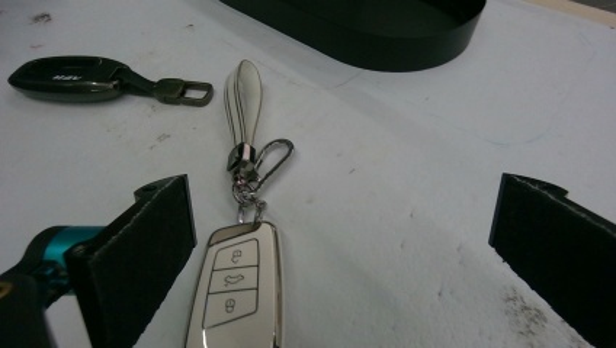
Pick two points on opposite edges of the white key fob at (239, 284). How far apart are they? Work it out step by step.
True size ≈ 3.6 cm
Edge pixels: (198, 284), (281, 284)
Apparent size = 281 − 198 = 83 px
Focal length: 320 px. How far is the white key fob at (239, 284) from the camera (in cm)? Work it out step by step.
Depth = focal length × true size ÷ apparent size = 320 × 3.6 ÷ 83 = 13.9 cm
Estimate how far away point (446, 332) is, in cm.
13.6
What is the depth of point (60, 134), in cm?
21.5
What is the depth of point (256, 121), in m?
0.212
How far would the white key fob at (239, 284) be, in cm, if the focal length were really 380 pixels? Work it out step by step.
Depth = focal length × true size ÷ apparent size = 380 × 3.6 ÷ 83 = 16.5 cm
